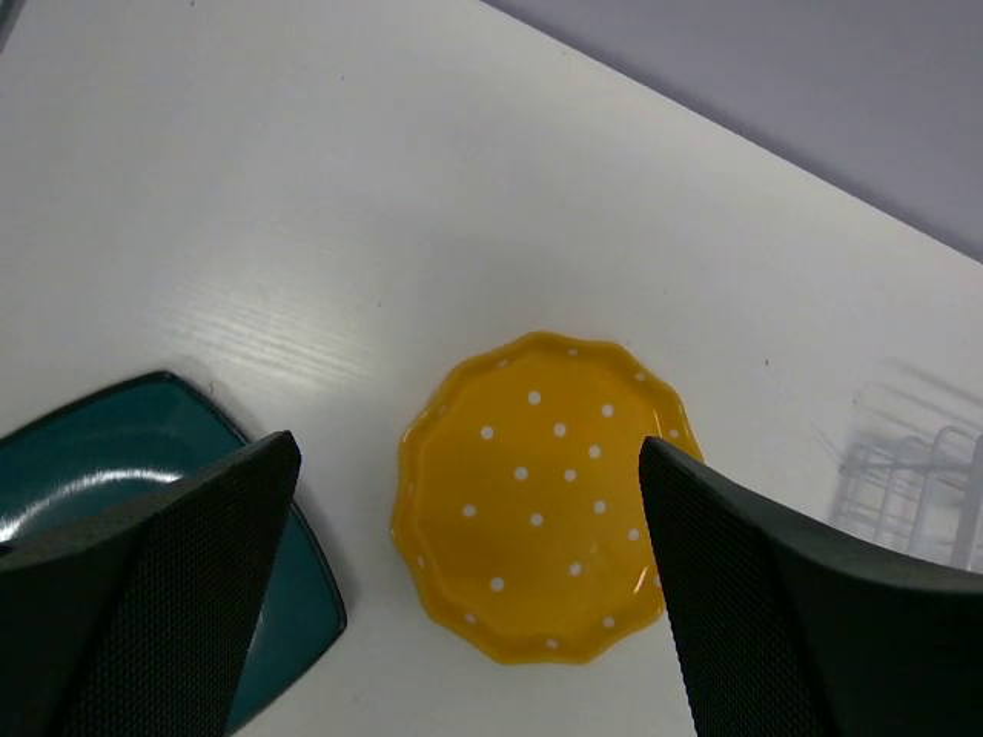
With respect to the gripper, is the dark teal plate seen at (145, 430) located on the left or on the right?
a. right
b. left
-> b
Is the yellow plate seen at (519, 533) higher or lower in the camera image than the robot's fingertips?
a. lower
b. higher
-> a
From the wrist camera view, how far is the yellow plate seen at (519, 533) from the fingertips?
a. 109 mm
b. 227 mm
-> b
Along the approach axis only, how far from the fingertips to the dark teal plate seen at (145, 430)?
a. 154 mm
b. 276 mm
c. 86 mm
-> c
